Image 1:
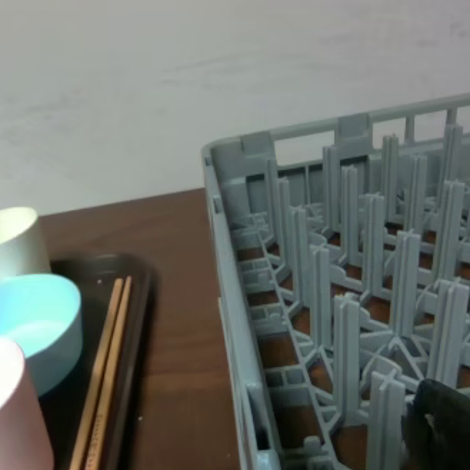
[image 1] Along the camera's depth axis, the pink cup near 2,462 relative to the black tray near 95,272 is closer.
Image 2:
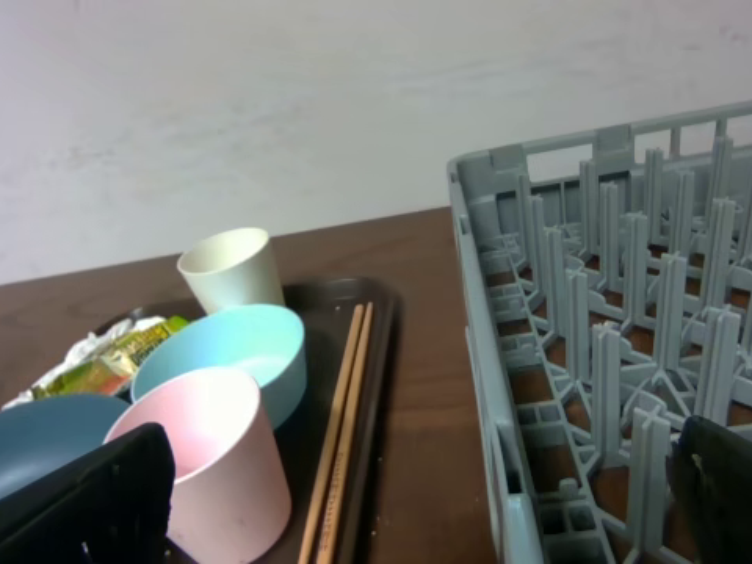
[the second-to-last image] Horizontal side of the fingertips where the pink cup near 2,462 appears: left
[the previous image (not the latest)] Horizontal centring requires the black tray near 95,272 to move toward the right.
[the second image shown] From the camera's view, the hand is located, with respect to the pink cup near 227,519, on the right.
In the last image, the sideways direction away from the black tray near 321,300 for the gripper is right.
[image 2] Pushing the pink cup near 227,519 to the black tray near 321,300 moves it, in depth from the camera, farther
